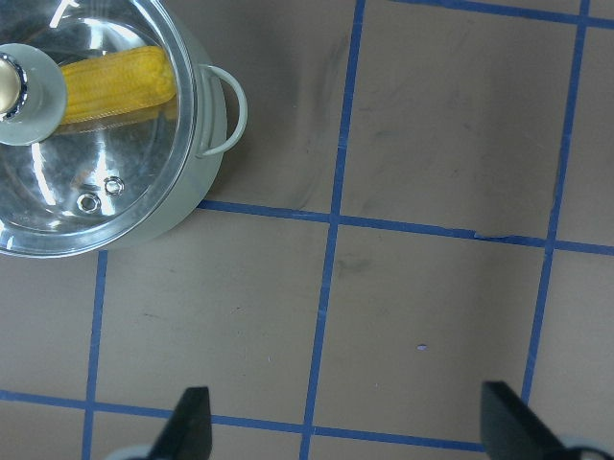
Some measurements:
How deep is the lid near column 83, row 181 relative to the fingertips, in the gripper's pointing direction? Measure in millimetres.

Along where the gripper points, the separation between its tips and the lid near column 83, row 181 is 243 mm.

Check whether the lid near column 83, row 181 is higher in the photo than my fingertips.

Yes.

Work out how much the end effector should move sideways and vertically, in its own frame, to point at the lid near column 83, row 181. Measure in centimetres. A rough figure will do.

In the gripper's frame, pointing the fingers straight at the lid near column 83, row 181 calls for a shift of 21 cm left and 8 cm up.

